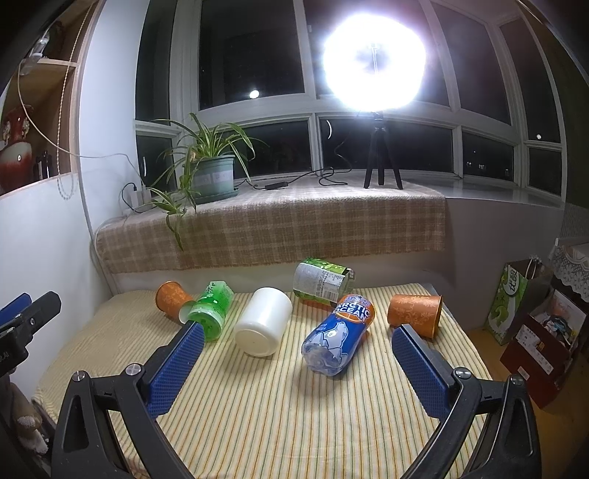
Question: Looking at this photo, is the spot at pixel (x=191, y=356) or the blue Arctic Ocean cup at (x=338, y=337) farther from where the picture was taken?
(a) the blue Arctic Ocean cup at (x=338, y=337)
(b) the spot at pixel (x=191, y=356)
Answer: (a)

Question: In this picture, how far from the camera is the spot at pixel (x=299, y=207)?
(a) 715 mm
(b) 268 mm
(c) 164 mm
(d) 438 mm
Answer: (d)

Question: What's the distance to the spot at pixel (x=133, y=367) from the camera position?
(a) 130 mm
(b) 63 mm
(c) 268 mm
Answer: (b)

Question: So how far away from us is the spot at pixel (x=447, y=331) in this picture?
(a) 634 mm
(b) 908 mm
(c) 310 mm
(d) 443 mm
Answer: (c)

